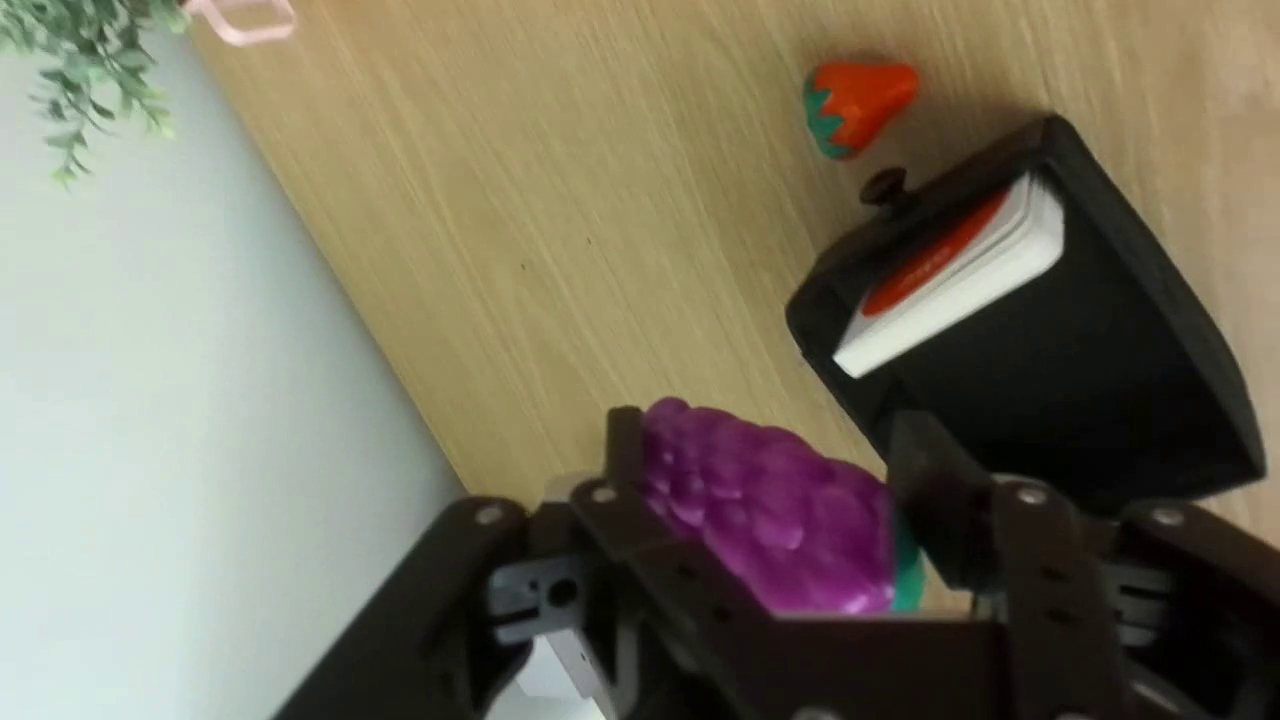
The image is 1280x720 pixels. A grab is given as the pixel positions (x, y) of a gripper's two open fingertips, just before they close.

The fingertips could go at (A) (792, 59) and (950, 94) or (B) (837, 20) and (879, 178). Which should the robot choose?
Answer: A

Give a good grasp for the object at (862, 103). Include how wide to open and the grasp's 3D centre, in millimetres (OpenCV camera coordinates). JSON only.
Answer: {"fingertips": [[816, 167], [908, 26]], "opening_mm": 77, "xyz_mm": [106, -127, 356]}

